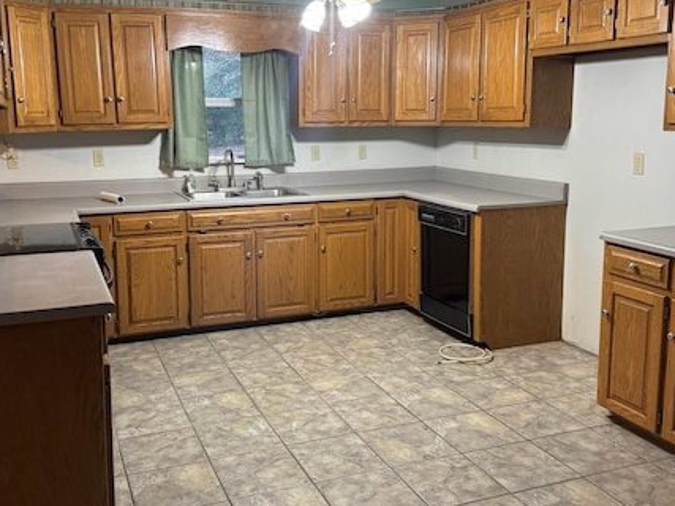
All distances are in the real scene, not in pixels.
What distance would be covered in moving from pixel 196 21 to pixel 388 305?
239 centimetres

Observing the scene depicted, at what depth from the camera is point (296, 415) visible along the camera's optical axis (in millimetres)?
3337

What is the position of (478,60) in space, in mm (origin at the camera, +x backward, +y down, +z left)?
(-4411, -1236, -902)

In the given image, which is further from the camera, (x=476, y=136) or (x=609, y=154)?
(x=476, y=136)

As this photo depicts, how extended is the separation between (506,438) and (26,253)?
218 centimetres

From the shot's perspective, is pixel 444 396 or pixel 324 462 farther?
pixel 444 396

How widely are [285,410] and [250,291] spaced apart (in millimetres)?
1330

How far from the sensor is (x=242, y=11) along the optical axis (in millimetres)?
4530

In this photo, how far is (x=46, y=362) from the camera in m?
1.99

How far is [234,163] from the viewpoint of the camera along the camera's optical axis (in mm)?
4915

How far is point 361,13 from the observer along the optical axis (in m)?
3.27

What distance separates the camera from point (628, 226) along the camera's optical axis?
3.84 meters

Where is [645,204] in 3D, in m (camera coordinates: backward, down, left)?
(-3.72, -0.26, -1.63)

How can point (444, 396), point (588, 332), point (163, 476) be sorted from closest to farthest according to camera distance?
point (163, 476)
point (444, 396)
point (588, 332)

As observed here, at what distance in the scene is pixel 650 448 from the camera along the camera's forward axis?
305cm

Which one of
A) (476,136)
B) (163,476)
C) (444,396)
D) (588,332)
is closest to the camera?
(163,476)

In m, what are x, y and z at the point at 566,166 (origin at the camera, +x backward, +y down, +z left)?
(-4.23, -0.53, -1.39)

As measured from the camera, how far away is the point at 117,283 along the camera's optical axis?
4.21 meters

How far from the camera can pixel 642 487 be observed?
273cm

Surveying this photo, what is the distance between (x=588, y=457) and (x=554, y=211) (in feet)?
5.67

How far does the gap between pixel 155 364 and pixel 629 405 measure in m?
2.50

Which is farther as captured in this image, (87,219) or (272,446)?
(87,219)

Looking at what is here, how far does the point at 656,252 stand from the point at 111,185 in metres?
3.35
